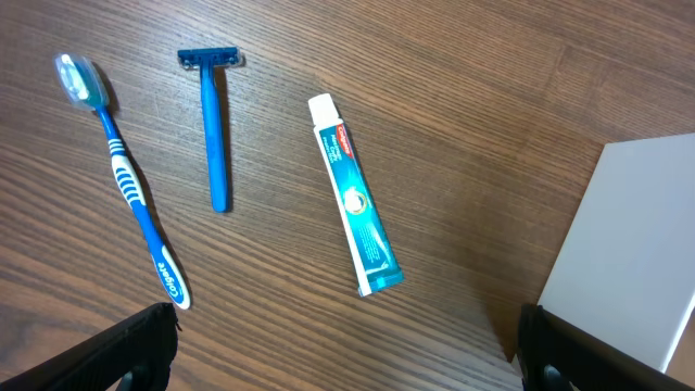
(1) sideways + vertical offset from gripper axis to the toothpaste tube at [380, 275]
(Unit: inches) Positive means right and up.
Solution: 0.9, -3.6
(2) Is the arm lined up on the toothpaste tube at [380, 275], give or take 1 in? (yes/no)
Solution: No.
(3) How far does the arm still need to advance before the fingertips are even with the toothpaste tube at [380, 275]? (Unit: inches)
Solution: 5.2
